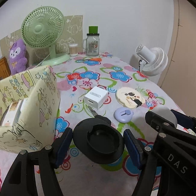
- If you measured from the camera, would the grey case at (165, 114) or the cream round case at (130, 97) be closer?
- the grey case
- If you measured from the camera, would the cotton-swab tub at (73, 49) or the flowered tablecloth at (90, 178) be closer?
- the flowered tablecloth
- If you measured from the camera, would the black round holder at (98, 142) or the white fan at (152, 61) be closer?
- the black round holder
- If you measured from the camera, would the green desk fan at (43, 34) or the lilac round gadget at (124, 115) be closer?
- the lilac round gadget
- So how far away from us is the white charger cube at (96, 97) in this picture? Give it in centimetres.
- 20.2 centimetres
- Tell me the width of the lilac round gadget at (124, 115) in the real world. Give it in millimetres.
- 39 millimetres
